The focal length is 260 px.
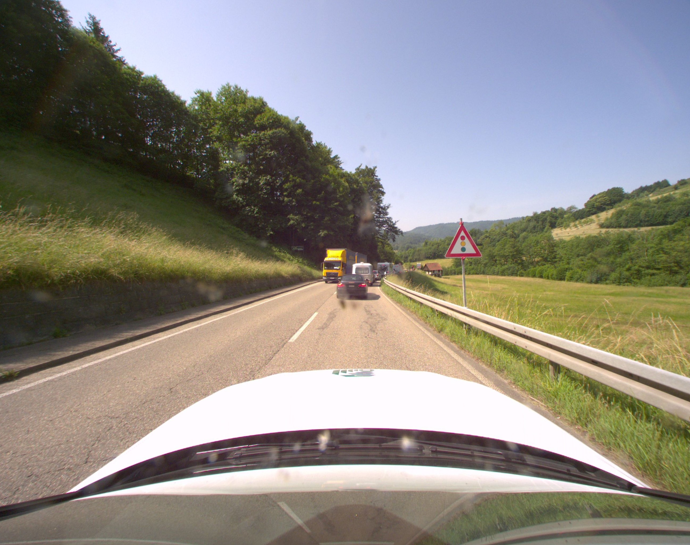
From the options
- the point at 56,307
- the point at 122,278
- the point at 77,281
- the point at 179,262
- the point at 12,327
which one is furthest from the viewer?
the point at 179,262

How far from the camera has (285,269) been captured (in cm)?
2451

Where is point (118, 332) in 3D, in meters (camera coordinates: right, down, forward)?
(-5.51, 1.44, 6.42)

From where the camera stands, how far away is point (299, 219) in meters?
41.0

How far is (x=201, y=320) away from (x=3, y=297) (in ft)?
13.0

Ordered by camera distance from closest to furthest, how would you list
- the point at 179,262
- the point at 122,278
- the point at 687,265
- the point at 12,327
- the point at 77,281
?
1. the point at 12,327
2. the point at 77,281
3. the point at 122,278
4. the point at 179,262
5. the point at 687,265

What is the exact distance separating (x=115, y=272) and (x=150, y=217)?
19.9m

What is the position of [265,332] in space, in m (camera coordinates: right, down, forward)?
(-2.01, 1.50, 6.62)

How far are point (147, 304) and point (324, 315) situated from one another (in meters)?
5.77

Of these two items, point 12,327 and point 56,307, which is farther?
point 56,307

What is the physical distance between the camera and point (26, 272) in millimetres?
5649

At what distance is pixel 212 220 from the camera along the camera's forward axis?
128 feet

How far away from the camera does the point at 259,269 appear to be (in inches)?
714

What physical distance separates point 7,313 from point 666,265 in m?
114

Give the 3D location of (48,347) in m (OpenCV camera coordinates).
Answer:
(-5.87, 1.47, 5.25)

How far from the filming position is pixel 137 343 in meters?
5.68

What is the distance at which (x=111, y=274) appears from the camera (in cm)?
746

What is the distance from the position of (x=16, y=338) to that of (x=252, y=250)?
92.2 ft

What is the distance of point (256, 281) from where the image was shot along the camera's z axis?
17960 millimetres

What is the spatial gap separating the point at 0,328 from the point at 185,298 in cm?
544

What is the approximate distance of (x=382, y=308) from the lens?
10.6 m

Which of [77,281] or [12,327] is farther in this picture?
[77,281]

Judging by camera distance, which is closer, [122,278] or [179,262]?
[122,278]
